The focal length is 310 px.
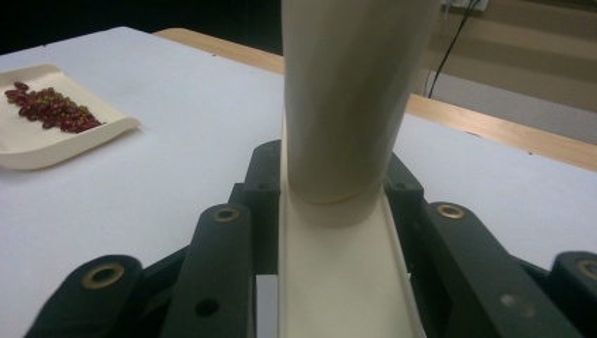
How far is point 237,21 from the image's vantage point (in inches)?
49.74

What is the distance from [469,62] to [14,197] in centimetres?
143.4

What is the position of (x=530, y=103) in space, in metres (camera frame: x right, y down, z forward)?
(0.933, -0.267, 1.214)

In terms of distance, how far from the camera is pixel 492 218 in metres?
0.223

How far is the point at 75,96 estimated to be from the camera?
1.048 ft

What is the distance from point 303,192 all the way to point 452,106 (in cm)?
38.6

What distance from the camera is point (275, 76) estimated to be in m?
0.388

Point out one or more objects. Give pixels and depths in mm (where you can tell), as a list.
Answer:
- table (176, 141): 270 mm
- dustpan (42, 144)

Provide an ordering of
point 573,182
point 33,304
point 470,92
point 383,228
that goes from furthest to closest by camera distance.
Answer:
point 470,92 > point 573,182 > point 33,304 > point 383,228

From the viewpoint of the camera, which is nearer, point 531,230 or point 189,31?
point 531,230

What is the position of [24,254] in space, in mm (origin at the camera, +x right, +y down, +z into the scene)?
(-160, 49, 178)

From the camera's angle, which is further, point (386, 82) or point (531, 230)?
point (531, 230)

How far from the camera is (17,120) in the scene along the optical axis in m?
0.280

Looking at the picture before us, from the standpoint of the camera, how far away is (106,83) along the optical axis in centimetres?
34.6

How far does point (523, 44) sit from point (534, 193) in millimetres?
1188

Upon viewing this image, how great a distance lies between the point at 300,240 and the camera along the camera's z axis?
0.257ft

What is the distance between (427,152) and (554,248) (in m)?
0.117

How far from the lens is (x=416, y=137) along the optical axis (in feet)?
0.989
